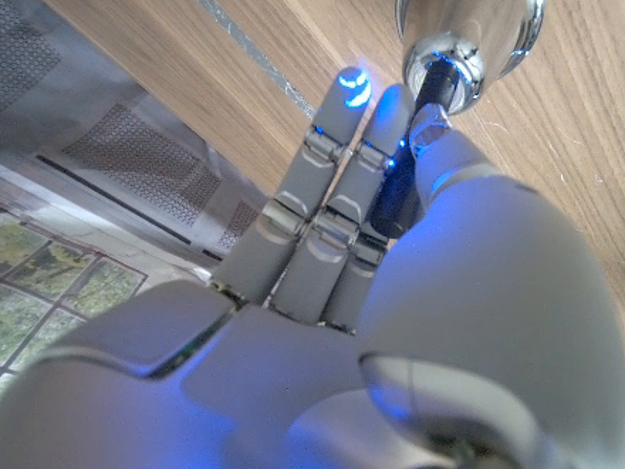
Question: Please determine whether pixel (129,76) is closer to the camera than pixel (23,284).
Answer: nope

Question: What distance separates pixel (189,120) from pixel (23,284)? Report lengths in inches.
Answer: 10.8 in

Question: Range to pixel (104,158)? Report lengths in inches.
Answer: 18.7 in

Question: What distance separates pixel (189,120) from the camera? Report lengths in inches.
Answer: 20.3 in

Question: Compared with pixel (58,252), is pixel (108,90) farther from the camera?
Answer: yep

Question: How far from the camera would you say pixel (144,252) is? Report lengths in inches.
Answer: 18.3 in

Question: How far do you reckon pixel (108,90) is from pixel (144,252)? Report lengths in inches.
Answer: 8.7 in

